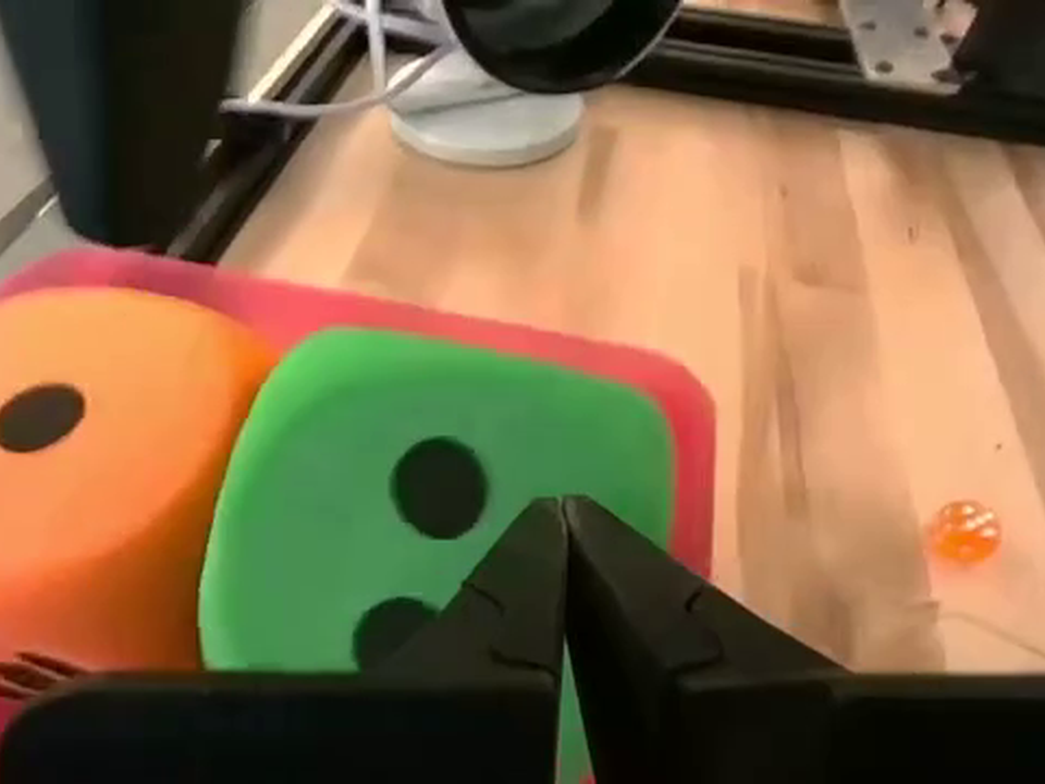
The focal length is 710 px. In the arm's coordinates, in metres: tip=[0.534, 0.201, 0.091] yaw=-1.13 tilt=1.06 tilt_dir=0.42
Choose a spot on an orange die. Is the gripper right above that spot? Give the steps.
Orange die: at (35, 491)
Going straight down, the gripper lands at: (522, 720)
Offset right in the image ≈ -0.096 m
Offset up in the image ≈ 0.014 m
Image right, in the arm's axes = (cos(yaw), sin(yaw)) = (cos(-1.13), sin(-1.13)) = (0.427, -0.904)
Image up, in the arm's axes = (-sin(yaw), cos(yaw)) = (0.904, 0.427)
Move = offset right × image right + offset up × image up = -0.096 × (0.427, -0.904) + 0.014 × (0.904, 0.427) = (-0.028, 0.093) m
New position = tip + move = (0.534, 0.201) + (-0.028, 0.093) = (0.506, 0.294) m
Distance to move = √((-0.028)² + 0.093²) = 0.097 m
Lined up (within 0.02 m)? 0.097 ≥ 0.02, so no
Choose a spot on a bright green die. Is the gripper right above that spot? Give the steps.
Bright green die: at (447, 523)
Going straight down, the gripper lands at: (522, 720)
Offset right in the image ≈ -0.019 m
Offset up in the image ≈ 0.007 m
Image right, in the arm's axes = (cos(yaw), sin(yaw)) = (cos(-1.13), sin(-1.13)) = (0.427, -0.904)
Image up, in the arm's axes = (-sin(yaw), cos(yaw)) = (0.904, 0.427)
Move = offset right × image right + offset up × image up = -0.019 × (0.427, -0.904) + 0.007 × (0.904, 0.427) = (-0.002, 0.020) m
New position = tip + move = (0.534, 0.201) + (-0.002, 0.020) = (0.532, 0.221) m
Distance to move = √((-0.002)² + 0.020²) = 0.02010 m
Lined up (within 0.02 m)? 0.02010 ≥ 0.02, so no
